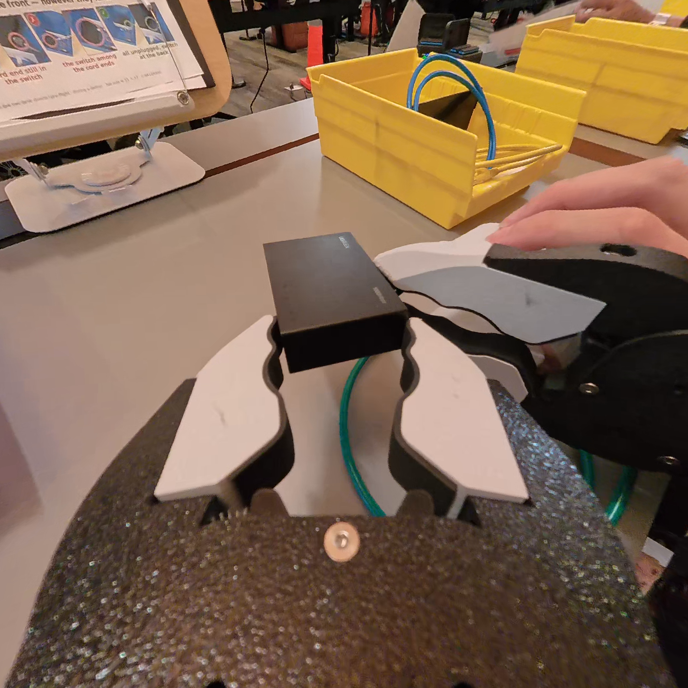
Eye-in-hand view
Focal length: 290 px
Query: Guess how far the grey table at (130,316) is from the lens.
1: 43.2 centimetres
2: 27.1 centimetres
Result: 2
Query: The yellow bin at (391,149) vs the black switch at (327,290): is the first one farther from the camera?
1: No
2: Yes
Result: 2
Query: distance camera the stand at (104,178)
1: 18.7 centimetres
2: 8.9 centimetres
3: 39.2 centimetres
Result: 3
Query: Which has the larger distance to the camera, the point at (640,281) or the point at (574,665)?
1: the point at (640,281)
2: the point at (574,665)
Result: 1
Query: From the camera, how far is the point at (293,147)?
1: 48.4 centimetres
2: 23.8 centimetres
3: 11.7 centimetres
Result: 1
